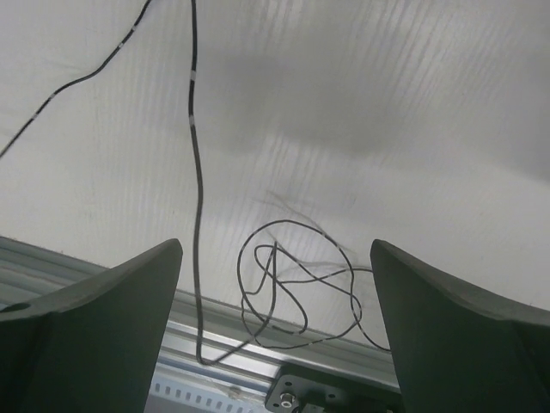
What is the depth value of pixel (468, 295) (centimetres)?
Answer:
approximately 8.4 centimetres
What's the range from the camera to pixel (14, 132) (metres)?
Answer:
approximately 0.205 metres
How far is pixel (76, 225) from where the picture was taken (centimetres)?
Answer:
approximately 23.9 centimetres
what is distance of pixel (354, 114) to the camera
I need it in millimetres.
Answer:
approximately 177 millimetres
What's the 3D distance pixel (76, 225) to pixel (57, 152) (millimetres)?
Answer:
approximately 56 millimetres
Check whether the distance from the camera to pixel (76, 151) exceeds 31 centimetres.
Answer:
no
